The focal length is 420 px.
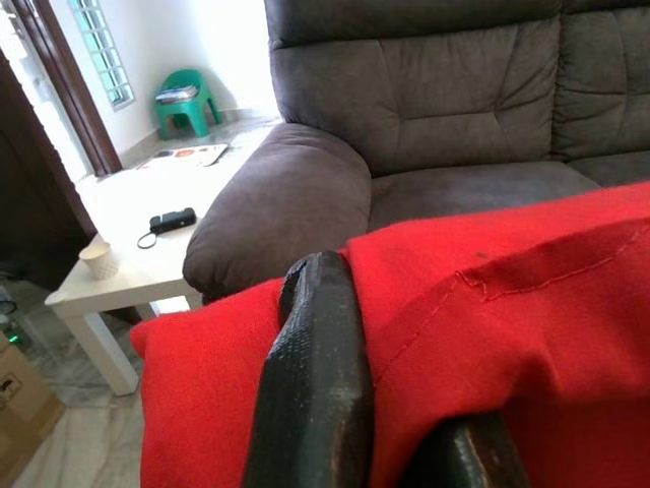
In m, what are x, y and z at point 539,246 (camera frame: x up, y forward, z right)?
(-0.001, 0.064, 0.033)

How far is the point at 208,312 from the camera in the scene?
4.02 inches

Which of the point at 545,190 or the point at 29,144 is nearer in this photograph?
the point at 545,190

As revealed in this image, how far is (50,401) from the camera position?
988 millimetres

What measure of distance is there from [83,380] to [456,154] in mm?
1116

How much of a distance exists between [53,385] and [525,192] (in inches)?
49.02

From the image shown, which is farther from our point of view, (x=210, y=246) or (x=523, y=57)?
(x=523, y=57)

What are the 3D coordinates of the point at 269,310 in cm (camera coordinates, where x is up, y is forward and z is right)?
(-1.6, 9.9, -1.4)

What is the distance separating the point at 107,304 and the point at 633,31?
1.247 meters

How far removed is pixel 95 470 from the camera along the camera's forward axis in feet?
2.921

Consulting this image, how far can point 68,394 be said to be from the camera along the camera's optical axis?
106.8cm

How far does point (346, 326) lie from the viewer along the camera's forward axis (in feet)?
0.201

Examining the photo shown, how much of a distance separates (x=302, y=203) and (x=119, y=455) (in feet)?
2.380

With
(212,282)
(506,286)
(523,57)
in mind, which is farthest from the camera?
(523,57)

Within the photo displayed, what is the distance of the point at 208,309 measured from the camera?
104 mm

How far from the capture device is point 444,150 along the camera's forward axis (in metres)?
0.937

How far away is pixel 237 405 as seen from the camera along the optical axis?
0.262ft

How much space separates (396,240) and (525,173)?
0.893 metres

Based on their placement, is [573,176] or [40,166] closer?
[573,176]

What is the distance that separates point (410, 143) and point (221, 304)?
898mm

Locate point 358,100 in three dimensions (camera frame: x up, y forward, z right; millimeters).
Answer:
(322, 932, 69)

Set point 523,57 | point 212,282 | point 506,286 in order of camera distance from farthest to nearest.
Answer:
point 523,57 → point 212,282 → point 506,286

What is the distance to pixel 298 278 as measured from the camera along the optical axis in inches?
3.49
